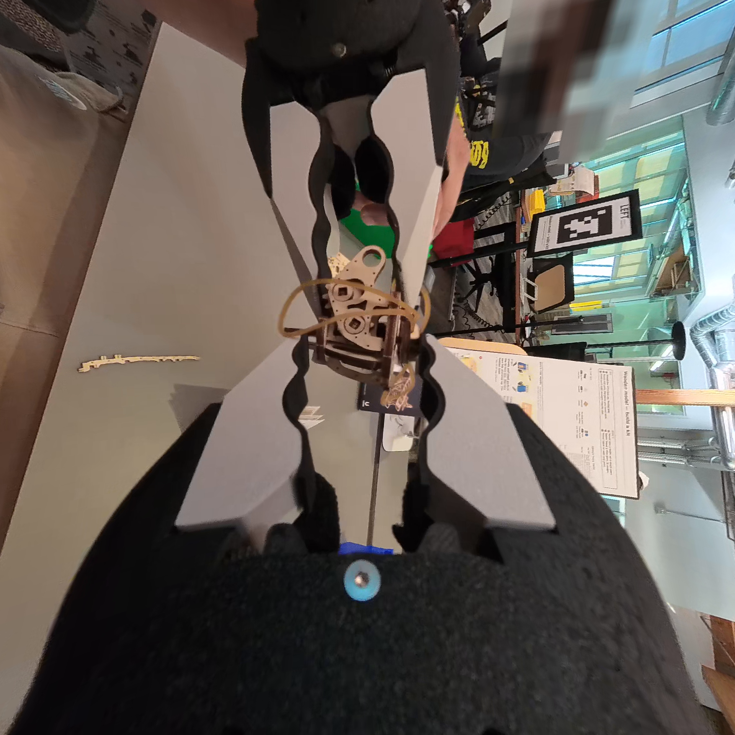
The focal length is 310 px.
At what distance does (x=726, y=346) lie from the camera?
164.33 inches

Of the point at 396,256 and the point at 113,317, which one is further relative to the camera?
the point at 113,317

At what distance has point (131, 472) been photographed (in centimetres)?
33.8

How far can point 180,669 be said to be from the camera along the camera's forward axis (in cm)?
4.1

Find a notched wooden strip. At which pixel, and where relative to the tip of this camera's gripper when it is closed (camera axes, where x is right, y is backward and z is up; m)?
(136, 359), offset (-0.254, -0.189, -0.006)

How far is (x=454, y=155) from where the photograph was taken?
0.538 feet

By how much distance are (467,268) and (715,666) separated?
749.5 cm

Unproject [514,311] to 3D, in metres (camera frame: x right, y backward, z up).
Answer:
(1.200, -2.513, 0.457)

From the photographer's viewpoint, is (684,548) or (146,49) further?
(684,548)

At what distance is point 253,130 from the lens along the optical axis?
0.466ft

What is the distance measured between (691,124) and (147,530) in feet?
24.307

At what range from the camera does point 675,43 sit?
13.554ft

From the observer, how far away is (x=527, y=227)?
2.665 m

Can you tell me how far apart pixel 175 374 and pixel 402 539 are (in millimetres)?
693

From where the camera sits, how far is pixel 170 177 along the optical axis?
377 mm

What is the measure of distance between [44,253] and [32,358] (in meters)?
0.106

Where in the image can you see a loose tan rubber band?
(350, 310)

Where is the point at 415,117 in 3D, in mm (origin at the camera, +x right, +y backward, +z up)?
(20, -129, 104)

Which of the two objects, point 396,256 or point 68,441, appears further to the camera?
point 68,441
